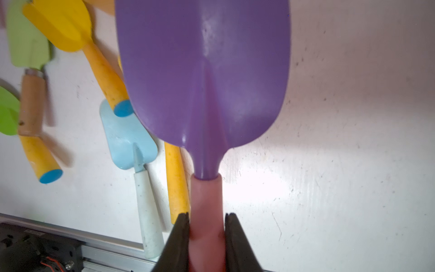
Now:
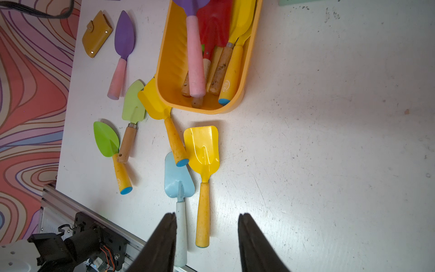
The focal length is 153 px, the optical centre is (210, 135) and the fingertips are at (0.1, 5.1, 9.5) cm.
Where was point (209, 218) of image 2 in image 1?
[185, 183]
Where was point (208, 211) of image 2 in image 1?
[182, 173]
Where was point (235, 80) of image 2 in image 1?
out of view
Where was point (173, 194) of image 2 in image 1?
[127, 164]
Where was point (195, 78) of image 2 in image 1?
out of view
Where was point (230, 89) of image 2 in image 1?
out of view
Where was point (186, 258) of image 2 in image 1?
[163, 242]
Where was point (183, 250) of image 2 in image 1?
[156, 234]
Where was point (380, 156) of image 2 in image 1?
out of view
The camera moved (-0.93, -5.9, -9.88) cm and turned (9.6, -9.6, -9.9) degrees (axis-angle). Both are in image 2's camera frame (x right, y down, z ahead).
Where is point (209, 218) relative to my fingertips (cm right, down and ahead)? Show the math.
In image 1: (185, 183)
Lens distortion: small, but non-square pixels can throw off triangulation
Depth ≈ 27.8 cm
Right of the camera ≈ -0.3 cm
Down from the camera ≈ 14.1 cm
From the fingertips = (right, down, depth) − fingertips = (-0.3, 14.1, 27.8) − (0.1, 5.1, 9.5) = (-0.4, 9.0, 18.3) cm
If I closed now, would that point be between the fingertips? no
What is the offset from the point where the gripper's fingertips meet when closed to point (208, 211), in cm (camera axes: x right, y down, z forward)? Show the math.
In image 1: (182, 173)
Lens distortion: small, but non-square pixels can throw off triangulation
Depth ≈ 28.0 cm
Right of the camera ≈ -0.4 cm
Down from the camera ≈ 12.9 cm
From the fingertips = (right, down, depth) − fingertips = (-0.4, 12.9, 28.0) − (0.1, 5.1, 9.5) = (-0.5, 7.8, 18.5) cm
If I closed now, would that point be between the fingertips? no
